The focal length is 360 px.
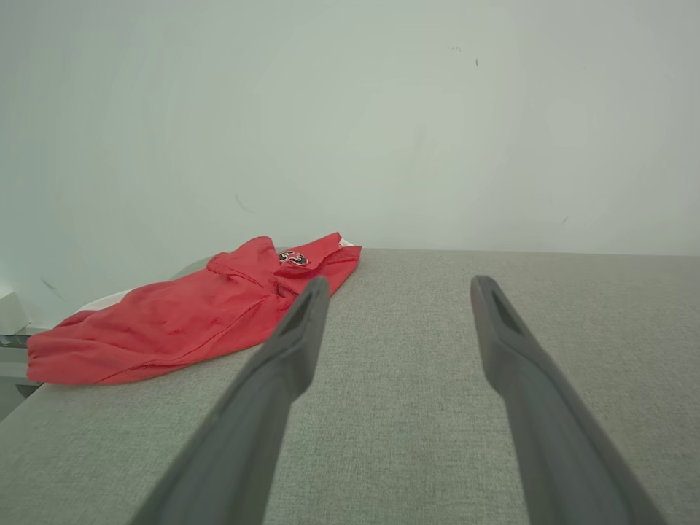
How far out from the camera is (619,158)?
0.522 metres

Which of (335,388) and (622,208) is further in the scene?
(622,208)

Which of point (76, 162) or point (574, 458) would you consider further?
point (76, 162)

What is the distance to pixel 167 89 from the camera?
0.597 meters

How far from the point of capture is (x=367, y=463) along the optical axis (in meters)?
0.215

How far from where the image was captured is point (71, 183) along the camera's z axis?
69.5cm

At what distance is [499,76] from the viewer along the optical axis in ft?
1.658

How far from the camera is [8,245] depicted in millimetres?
776

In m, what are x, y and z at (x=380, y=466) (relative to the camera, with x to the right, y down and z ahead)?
(0.018, 0.122, 0.213)

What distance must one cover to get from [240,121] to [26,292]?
0.633 metres

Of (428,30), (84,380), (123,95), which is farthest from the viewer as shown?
(123,95)

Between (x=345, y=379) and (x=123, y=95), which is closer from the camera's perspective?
(x=345, y=379)

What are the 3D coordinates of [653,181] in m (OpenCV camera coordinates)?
(0.507, -0.135, 0.527)

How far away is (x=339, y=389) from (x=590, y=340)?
210mm

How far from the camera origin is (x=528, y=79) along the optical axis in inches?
19.68

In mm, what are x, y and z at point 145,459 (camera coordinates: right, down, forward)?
(-128, 124, 239)

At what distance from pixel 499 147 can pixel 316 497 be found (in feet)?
1.755

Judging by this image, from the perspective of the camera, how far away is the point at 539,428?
0.213 ft

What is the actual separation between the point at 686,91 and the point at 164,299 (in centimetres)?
75.7

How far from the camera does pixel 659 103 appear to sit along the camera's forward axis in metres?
0.479

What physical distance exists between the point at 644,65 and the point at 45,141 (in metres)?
1.004

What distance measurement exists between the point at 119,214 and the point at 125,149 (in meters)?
0.126

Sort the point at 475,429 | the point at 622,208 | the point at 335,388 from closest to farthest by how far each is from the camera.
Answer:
the point at 475,429 → the point at 335,388 → the point at 622,208
